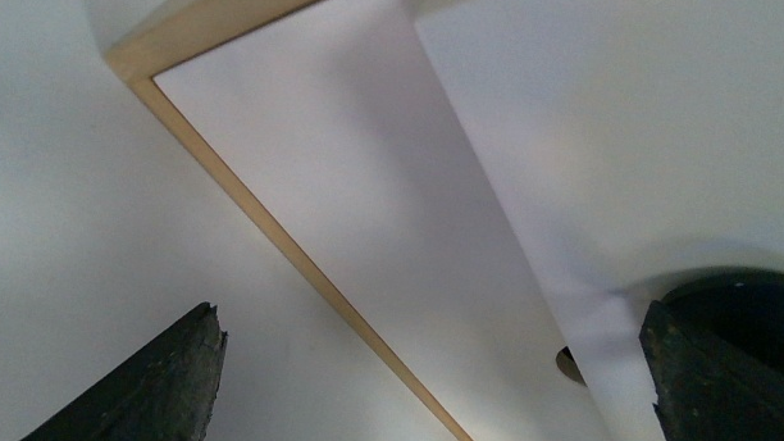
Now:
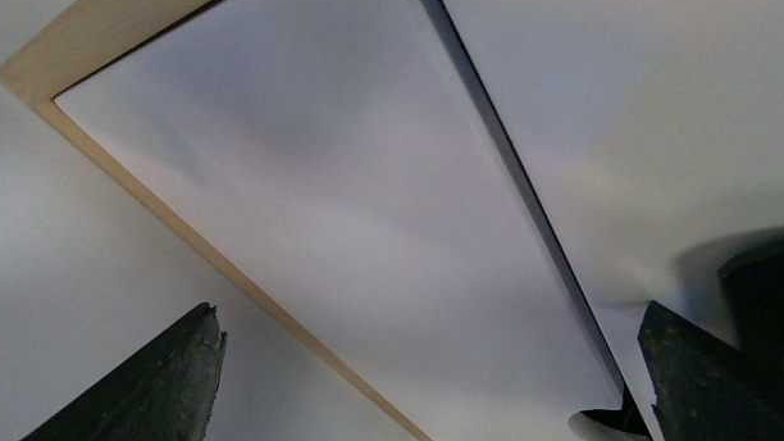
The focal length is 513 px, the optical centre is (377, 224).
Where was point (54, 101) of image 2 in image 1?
[153, 80]
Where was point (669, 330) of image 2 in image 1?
on the gripper
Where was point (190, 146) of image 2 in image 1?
[268, 116]
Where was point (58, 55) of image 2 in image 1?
[169, 41]
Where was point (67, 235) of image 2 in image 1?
[150, 191]
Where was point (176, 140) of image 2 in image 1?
[257, 111]
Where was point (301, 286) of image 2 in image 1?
[338, 241]
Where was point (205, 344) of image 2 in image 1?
on the gripper
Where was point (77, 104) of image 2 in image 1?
[173, 81]
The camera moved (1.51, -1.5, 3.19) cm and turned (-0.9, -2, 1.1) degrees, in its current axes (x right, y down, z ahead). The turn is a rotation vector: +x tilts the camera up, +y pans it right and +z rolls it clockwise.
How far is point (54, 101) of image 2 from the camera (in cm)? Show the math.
Match in image 1: (153, 80)
Lens distortion: small
Without the rotation = (153, 80) rotated by (0.9, 2, -1.1) degrees = (170, 78)
Shift in x = 170 - 54 = 116 px
Pixels from centre = 170 - 377 = -207 px
Depth = (focal length * move right - pixels from centre * move ahead) / shift = (513 * 1.51 - (-207) * 3.19) / 116 = (774.63 - (-660.33)) / 116 = 1434.96 / 116 = 12.4 cm
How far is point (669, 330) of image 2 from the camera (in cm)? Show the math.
Match in image 1: it moves with the camera, so can't triangulate
Depth by eye: about 9.2 cm
